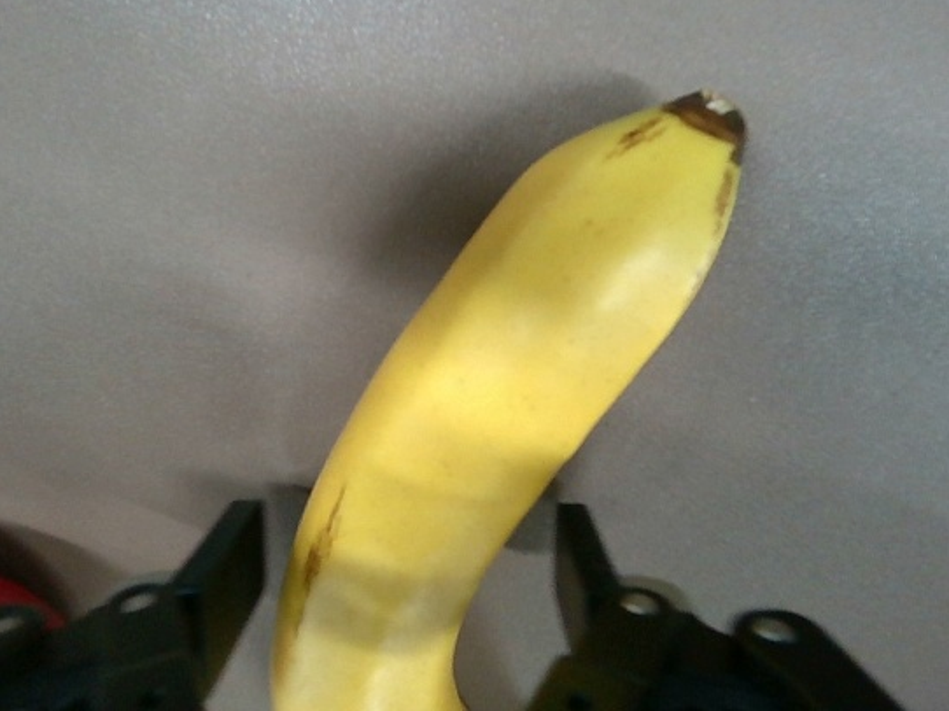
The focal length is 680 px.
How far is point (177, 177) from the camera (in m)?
0.140
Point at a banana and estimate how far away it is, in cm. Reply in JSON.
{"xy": [594, 254], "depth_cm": 10.4}
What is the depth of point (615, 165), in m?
0.105
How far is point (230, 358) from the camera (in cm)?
15.2
